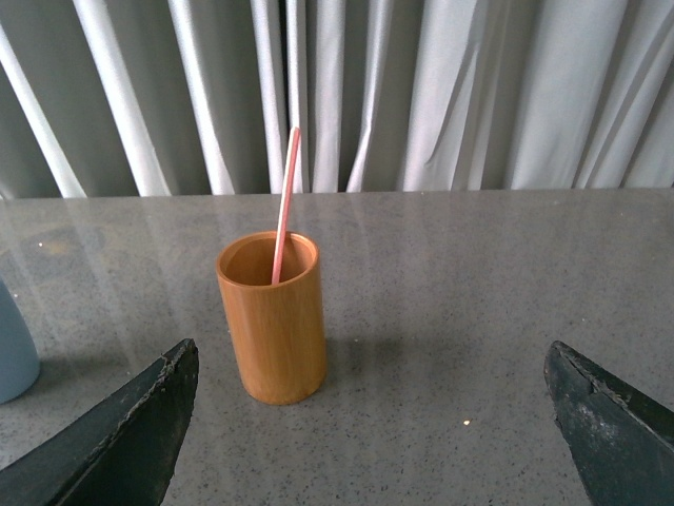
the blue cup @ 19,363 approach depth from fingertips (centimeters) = 19.6
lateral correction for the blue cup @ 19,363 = left
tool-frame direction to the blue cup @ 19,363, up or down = down
